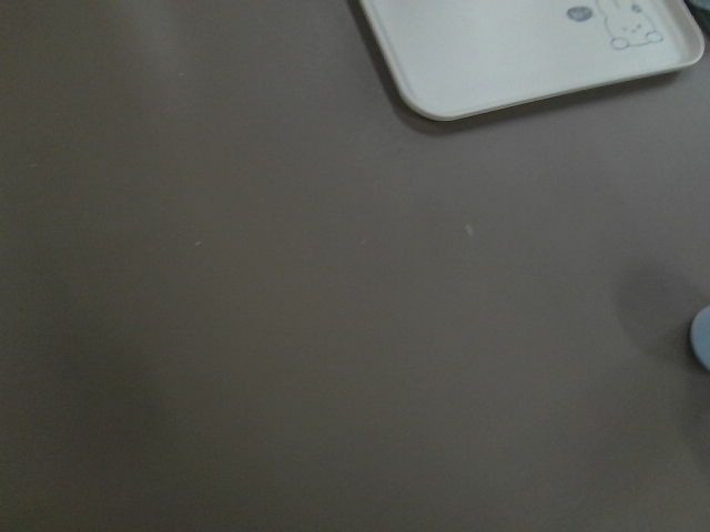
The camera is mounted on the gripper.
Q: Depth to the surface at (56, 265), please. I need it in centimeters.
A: Approximately 32.3 cm.
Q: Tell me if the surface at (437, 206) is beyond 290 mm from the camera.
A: yes
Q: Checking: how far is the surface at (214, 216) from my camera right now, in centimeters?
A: Close to 35.1 cm.
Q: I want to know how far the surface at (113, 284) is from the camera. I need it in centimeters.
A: About 32.6 cm.
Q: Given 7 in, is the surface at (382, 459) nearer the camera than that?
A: no
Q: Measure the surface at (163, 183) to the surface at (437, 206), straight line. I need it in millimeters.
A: roughly 195 mm
